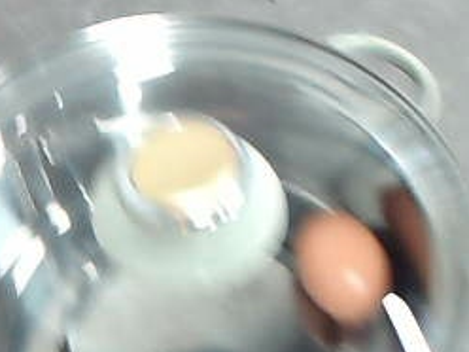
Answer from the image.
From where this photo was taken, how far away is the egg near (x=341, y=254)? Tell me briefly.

Measured from the camera, the egg near (x=341, y=254) is 0.42 m away.

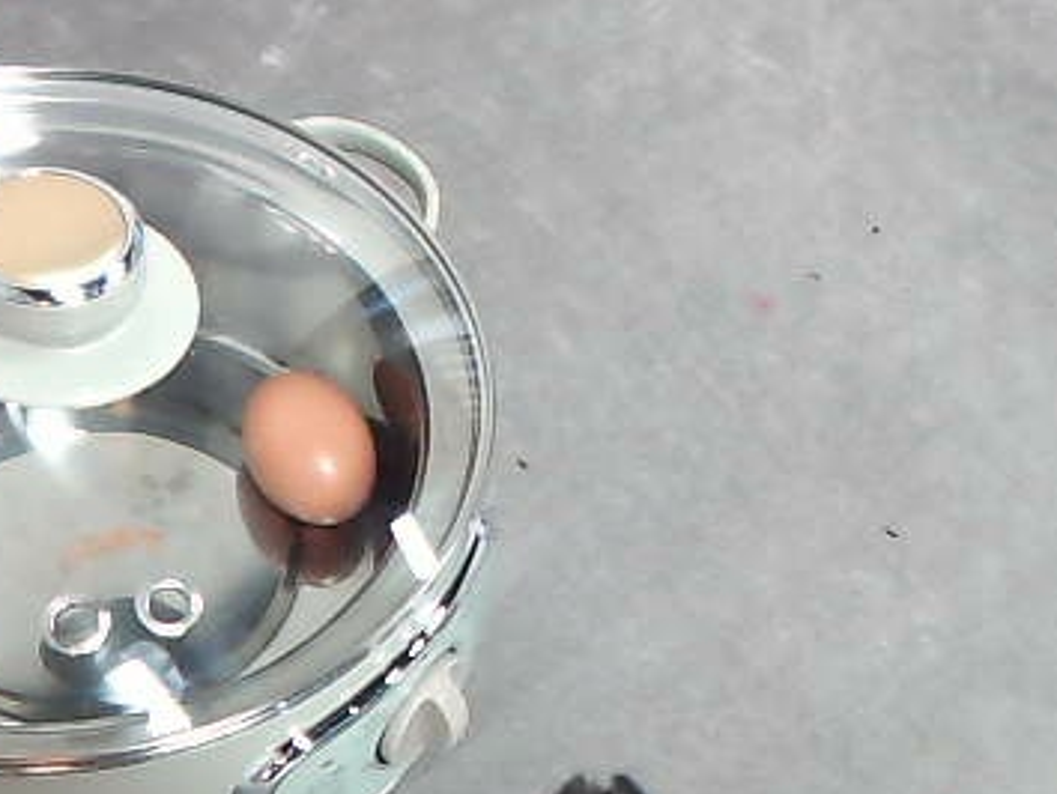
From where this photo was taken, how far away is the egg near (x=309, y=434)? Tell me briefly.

Measured from the camera, the egg near (x=309, y=434) is 0.46 m away.

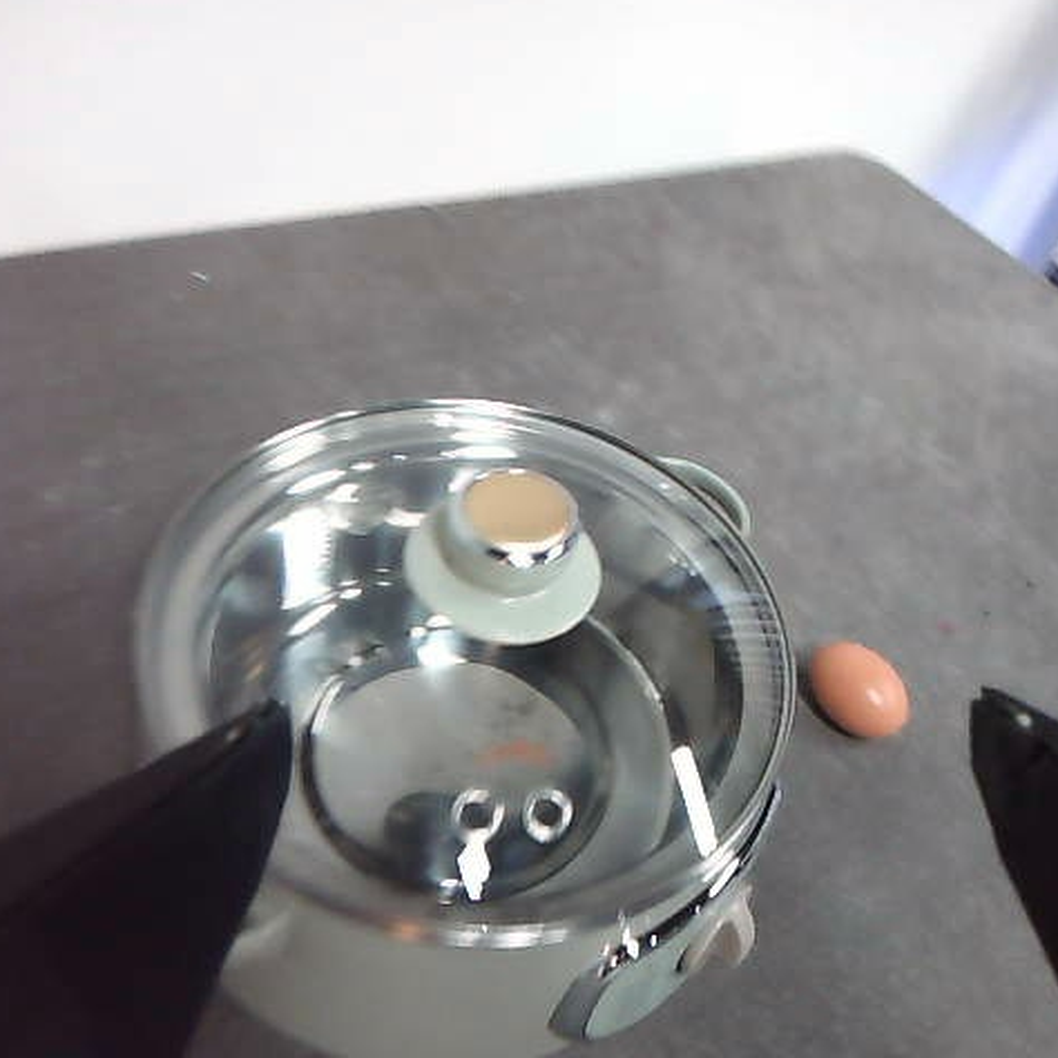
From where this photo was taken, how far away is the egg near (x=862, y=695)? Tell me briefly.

Measured from the camera, the egg near (x=862, y=695) is 0.54 m away.

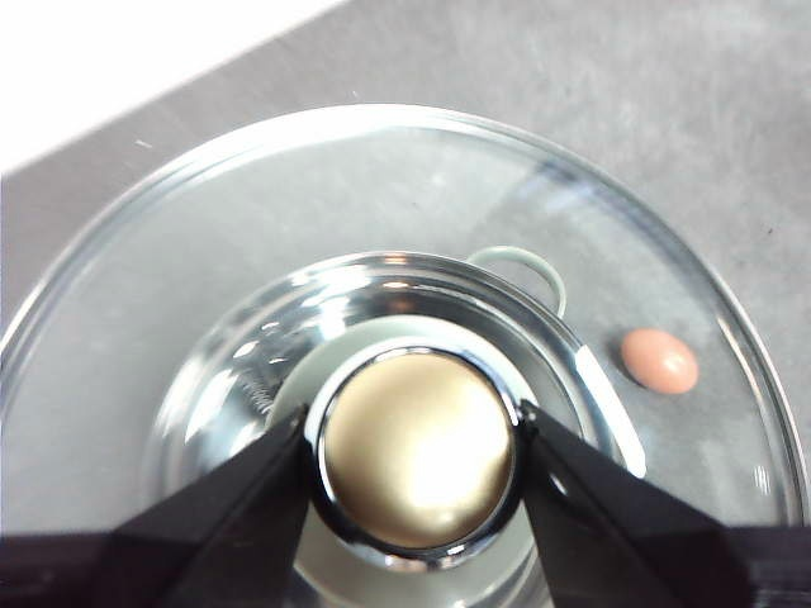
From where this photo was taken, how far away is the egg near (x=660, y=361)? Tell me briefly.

Measured from the camera, the egg near (x=660, y=361) is 0.43 m away.

